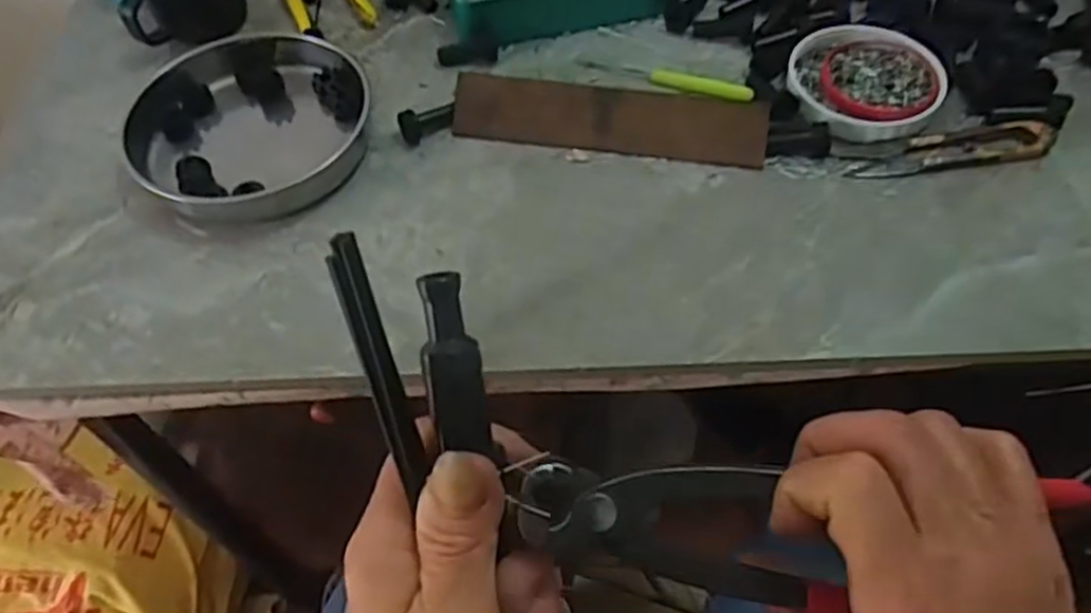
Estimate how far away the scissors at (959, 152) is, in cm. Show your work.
Edges: (845, 168), (1057, 138)
Actual size parallel to the image plane ≈ 12.2 cm
Size in pixels = sqrt((1057 - 845)^2 + (168 - 138)^2) = 214 px
Focal length ≈ 790 px
Distance = focal length * actual size / size in pixels = 790 * 12.2 / 214 = 45.0 cm
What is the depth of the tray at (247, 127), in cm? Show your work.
Edges: (123, 127), (366, 127)
Actual size parallel to the image plane ≈ 14.8 cm
Size in pixels = 366 - 123 = 243 px
Distance = focal length * actual size / size in pixels = 790 * 14.8 / 243 = 48.1 cm
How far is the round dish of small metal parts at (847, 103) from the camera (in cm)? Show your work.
Edges: (786, 81), (948, 81)
Actual size parallel to the image plane ≈ 9.9 cm
Size in pixels = 948 - 786 = 162 px
Distance = focal length * actual size / size in pixels = 790 * 9.9 / 162 = 48.3 cm
